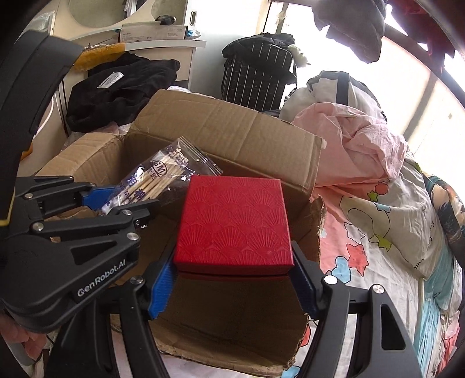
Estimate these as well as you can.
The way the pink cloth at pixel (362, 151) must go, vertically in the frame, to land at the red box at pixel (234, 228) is down.
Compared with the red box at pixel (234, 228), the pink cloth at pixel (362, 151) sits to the right in the photo.
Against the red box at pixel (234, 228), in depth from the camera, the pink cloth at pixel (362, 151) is farther.
